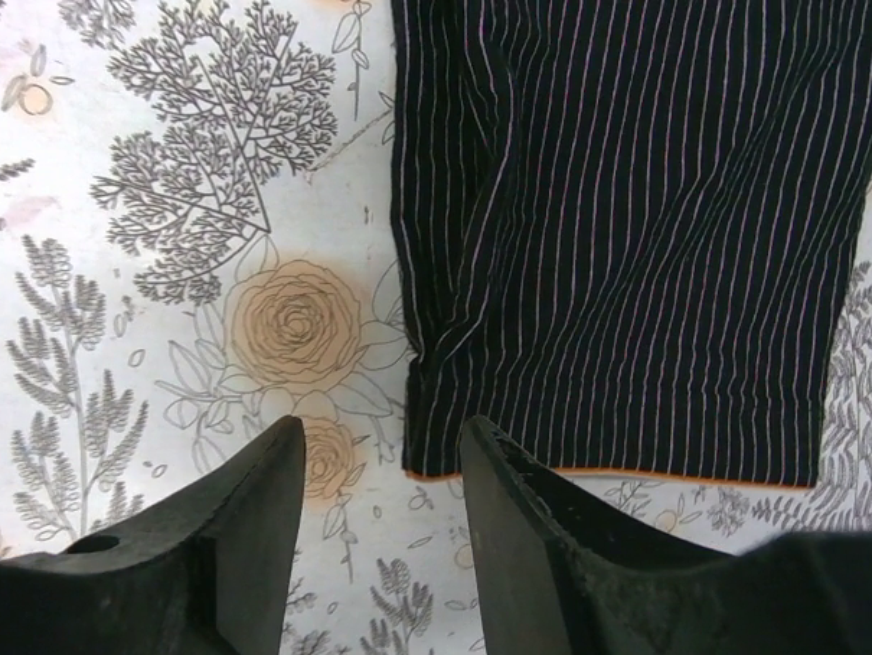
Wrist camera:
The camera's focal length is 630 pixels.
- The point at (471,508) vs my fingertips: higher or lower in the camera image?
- The point at (471,508) is lower in the camera image.
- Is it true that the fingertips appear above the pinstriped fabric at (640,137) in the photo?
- No.
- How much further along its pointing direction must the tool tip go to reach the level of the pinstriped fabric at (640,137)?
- Approx. 9.4 cm.
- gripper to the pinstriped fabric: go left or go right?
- Easy: right.
